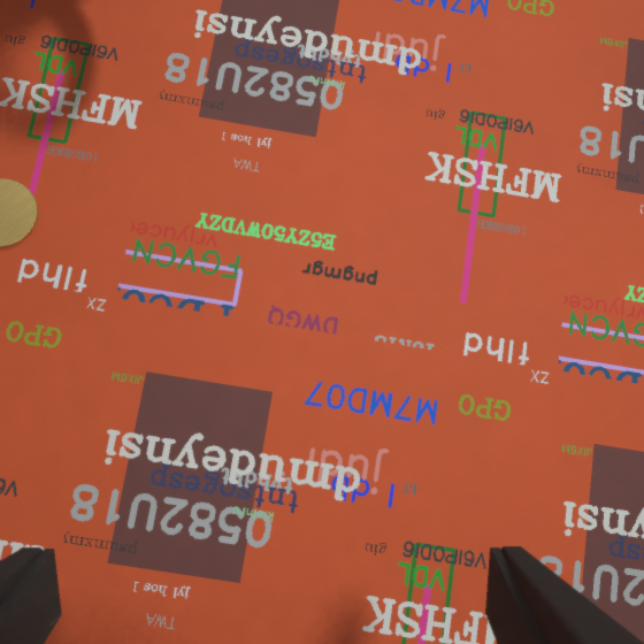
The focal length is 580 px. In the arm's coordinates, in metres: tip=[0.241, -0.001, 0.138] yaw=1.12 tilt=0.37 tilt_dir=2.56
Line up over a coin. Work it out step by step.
Coin: at (16, 213)
Where the gripper would land: (279, 516)
Offset right in the picture: about -0.090 m
Offset up in the picture: about 0.101 m
Picture right, in the arm's axes = (cos(yaw), sin(yaw)) = (cos(1.12), sin(1.12)) = (0.436, 0.900)
Picture up, in the arm's axes = (-sin(yaw), cos(yaw)) = (-0.900, 0.436)
Move = offset right * picture right + offset up * picture up = -0.090 * (0.436, 0.900) + 0.101 * (-0.900, 0.436) = (-0.130, -0.037) m
Target = tip + move = (0.241, -0.001) + (-0.130, -0.037) = (0.111, -0.038) m
Length of the move = sqrt((-0.130)^2 + (-0.037)^2) = 0.135 m
Lined up before the move (within 0.02 m)? 0.135 >= 0.02, so no
